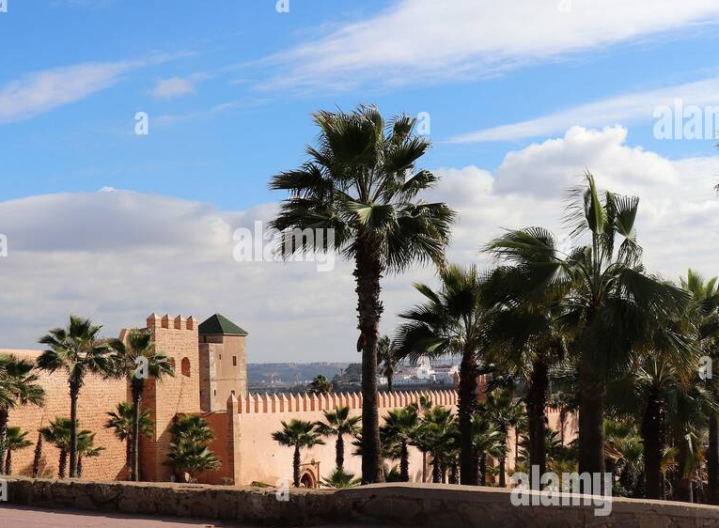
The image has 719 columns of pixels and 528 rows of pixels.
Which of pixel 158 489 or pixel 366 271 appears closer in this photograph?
pixel 158 489

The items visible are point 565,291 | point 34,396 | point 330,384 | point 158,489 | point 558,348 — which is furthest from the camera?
point 330,384

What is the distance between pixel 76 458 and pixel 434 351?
20.8 m

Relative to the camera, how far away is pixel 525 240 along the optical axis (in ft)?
47.0

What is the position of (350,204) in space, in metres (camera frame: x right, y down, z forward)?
(-0.17, -1.03, 16.17)

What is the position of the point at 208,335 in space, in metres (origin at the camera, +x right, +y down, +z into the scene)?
(-8.34, 3.96, 50.84)

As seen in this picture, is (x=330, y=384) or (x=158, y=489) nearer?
(x=158, y=489)

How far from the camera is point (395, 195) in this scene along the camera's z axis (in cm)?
1665

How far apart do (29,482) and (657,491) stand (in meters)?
11.7

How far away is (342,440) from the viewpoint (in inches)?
1695

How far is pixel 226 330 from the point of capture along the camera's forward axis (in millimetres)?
51301

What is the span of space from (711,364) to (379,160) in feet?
37.1

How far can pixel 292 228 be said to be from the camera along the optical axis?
16295mm

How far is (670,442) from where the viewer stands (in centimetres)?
2660

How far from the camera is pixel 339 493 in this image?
1054 centimetres

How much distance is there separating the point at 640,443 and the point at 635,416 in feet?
30.7

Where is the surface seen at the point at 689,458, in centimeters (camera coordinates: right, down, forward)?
(813, 483, 2369)

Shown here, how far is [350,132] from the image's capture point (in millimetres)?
15944

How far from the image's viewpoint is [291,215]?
53.9 ft

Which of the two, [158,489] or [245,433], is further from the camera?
[245,433]

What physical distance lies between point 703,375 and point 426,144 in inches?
419

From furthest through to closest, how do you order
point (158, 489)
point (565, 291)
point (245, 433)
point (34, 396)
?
point (245, 433) > point (34, 396) > point (565, 291) > point (158, 489)

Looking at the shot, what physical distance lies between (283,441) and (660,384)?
2532cm
